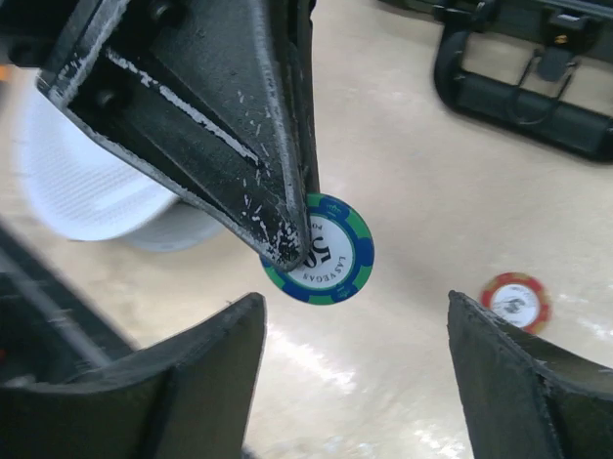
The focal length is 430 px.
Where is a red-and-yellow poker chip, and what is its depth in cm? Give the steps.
Location: (514, 295)
Edge pixels: (491, 280), (549, 318)
Span in pixels = √((549 - 491)² + (318 - 280)²) = 69 px
Physical span ≈ 3.9 cm
Distance from the camera = focal length · physical span / span in pixels = 430 · 3.9 / 69 = 24.3 cm
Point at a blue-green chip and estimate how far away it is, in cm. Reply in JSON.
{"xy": [325, 282], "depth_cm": 14.1}
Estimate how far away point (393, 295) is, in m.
0.28
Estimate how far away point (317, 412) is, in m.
0.28
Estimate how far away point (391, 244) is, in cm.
28.4
